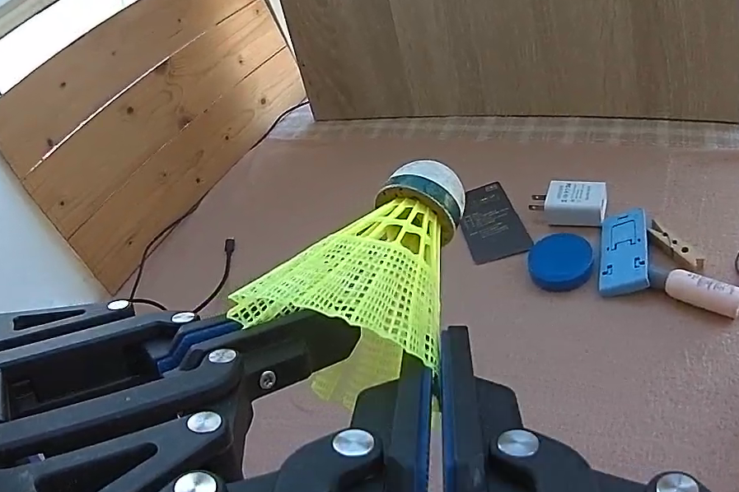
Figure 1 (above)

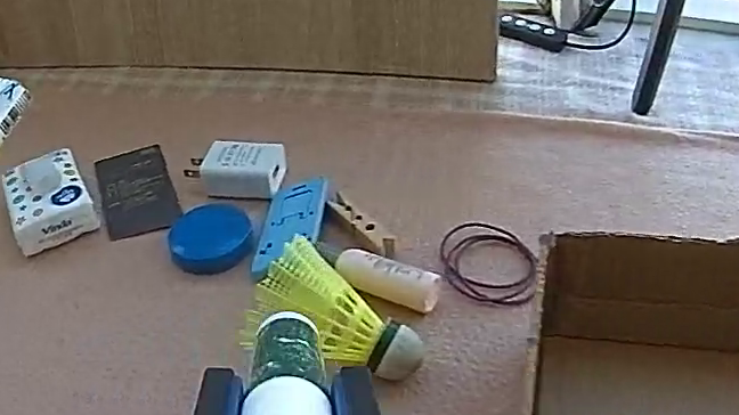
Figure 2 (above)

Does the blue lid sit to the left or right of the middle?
left
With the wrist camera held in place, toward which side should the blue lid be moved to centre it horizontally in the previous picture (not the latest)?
left
